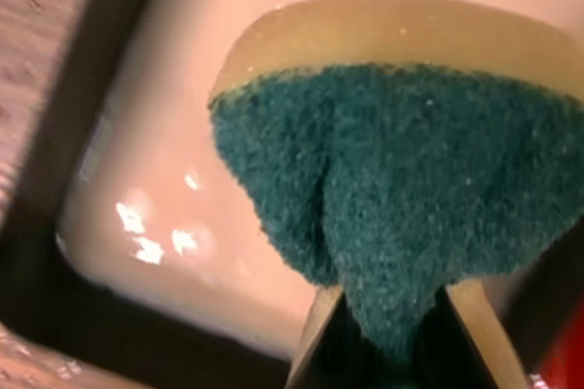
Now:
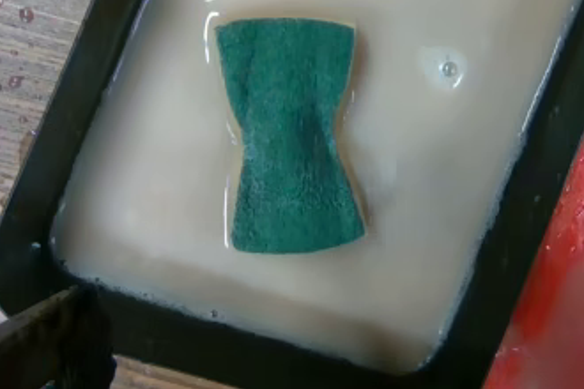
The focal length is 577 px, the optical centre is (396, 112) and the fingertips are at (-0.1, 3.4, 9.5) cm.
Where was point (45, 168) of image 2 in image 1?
[45, 174]
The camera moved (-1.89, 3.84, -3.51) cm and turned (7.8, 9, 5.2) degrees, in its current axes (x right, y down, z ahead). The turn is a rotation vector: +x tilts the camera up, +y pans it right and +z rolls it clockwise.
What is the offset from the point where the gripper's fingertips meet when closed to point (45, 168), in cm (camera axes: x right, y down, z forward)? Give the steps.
In image 1: (45, 174)
Lens distortion: small
With the camera's turn undone = (45, 174) rotated by (-7.8, -9, -5.2) degrees = (-95, 309)
Disparity in y = 309 - 168 = 141 px
Pixels from centre = 309 - 112 = 197 px
Depth = (focal length * move down - pixels from centre * move ahead) / disparity = (577 * 3.84 - 197 * (-3.51)) / 141 = (2215.68 - (-691.47)) / 141 = 2907.15 / 141 = 20.6 cm
Right of the camera ~ -12.7 cm
Down from the camera ~ 2.0 cm
Offset = (right, down, depth) - fingertips = (-12.7, 2.0, 20.6) - (-0.1, 3.4, 9.5) = (-12.6, -1.4, 11.1) cm
Between the fingers? no
